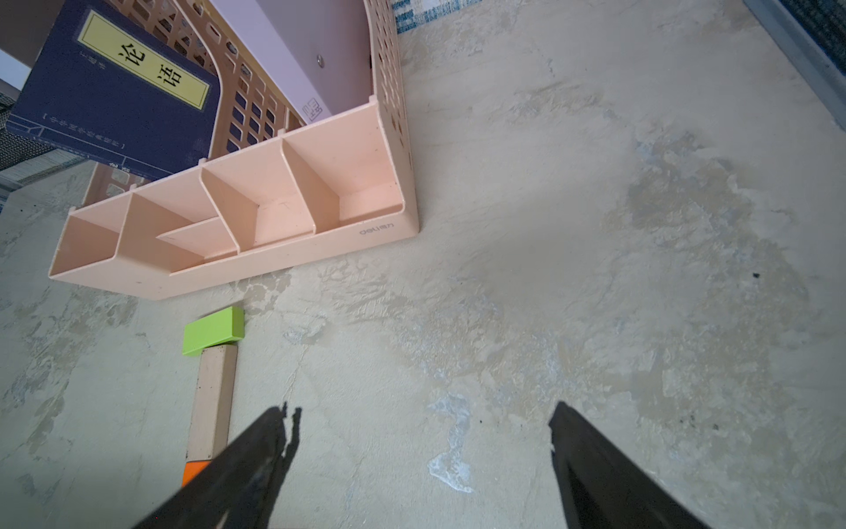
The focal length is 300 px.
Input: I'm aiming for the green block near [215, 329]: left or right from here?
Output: left
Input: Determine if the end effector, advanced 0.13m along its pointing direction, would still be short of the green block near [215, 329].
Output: Yes
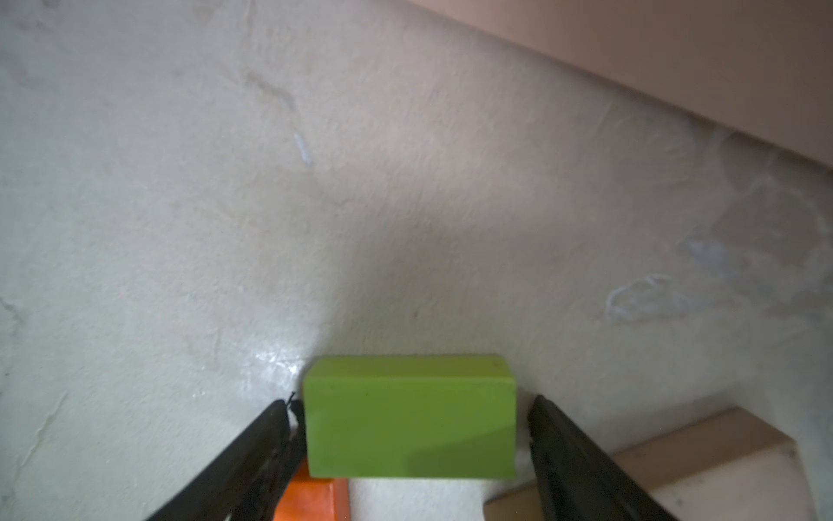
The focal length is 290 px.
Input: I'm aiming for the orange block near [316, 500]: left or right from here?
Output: left
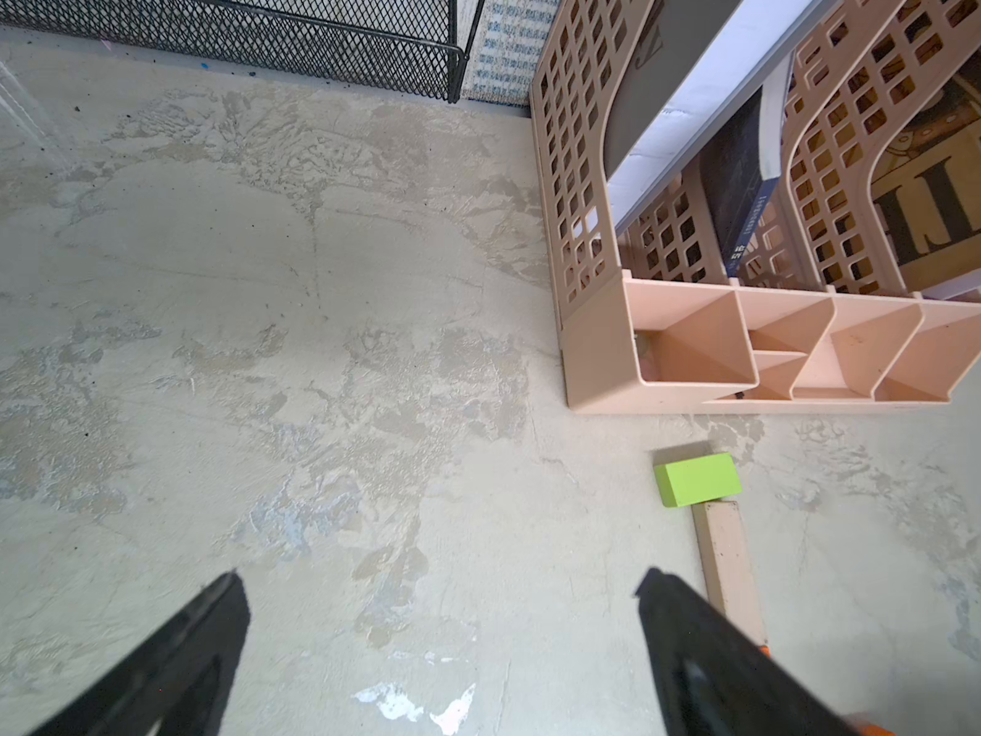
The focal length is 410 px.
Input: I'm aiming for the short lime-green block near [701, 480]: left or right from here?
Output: right
